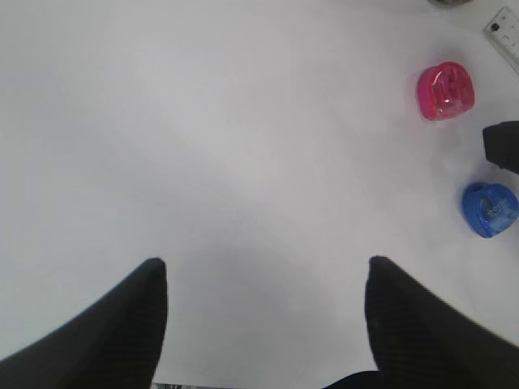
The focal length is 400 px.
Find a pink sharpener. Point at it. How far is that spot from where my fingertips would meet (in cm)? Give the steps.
Where the fingertips would meet: pixel (267, 286), depth ≈ 12.0 cm
Pink sharpener: pixel (446, 89), depth ≈ 29.9 cm
Ahead = object depth − fingertip depth = 29.9 − 12.0 = 17.9 cm
Right of the fingertips ≈ 13.6 cm
Down from the fingertips ≈ -10.0 cm
Distance = √(ahead² + right² + down²) = √(17.9² + 13.6² + (-10.0)²) = 24.6 cm
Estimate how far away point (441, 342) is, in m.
0.076
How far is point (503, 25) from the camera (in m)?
0.318
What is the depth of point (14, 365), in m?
0.068
